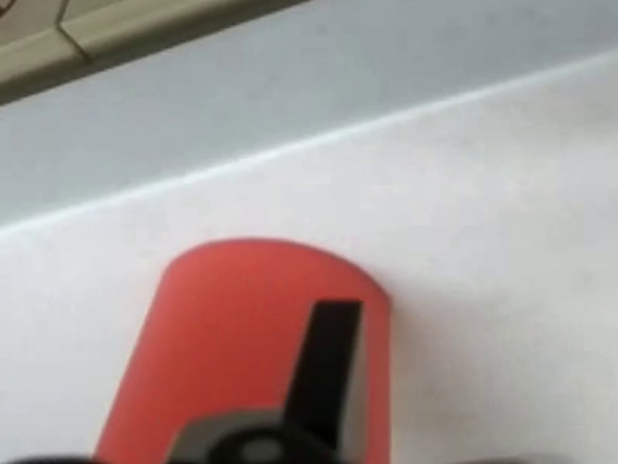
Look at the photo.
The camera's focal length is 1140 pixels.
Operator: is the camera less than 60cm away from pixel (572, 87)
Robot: Yes.
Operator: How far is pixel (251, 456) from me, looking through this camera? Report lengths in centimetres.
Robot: 11.6cm.
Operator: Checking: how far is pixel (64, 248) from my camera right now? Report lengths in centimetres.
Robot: 29.7cm.
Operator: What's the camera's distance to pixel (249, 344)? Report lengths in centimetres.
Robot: 26.0cm.
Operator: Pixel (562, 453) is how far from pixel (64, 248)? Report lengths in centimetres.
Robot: 16.4cm.
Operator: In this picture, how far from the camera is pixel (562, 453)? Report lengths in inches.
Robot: 13.9in.
